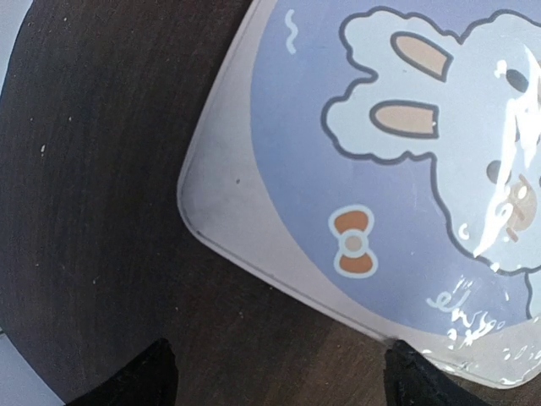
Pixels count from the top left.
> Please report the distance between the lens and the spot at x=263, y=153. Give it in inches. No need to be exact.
Roughly 4 in.
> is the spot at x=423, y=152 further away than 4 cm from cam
yep
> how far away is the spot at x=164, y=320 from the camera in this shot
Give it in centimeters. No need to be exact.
19 cm from the camera.
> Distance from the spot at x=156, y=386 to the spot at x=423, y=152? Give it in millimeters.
About 114 mm, straight-line.
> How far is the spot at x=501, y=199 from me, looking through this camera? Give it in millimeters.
Roughly 72 mm.
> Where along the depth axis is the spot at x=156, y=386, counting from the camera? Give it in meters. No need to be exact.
Roughly 0.08 m from the viewpoint.
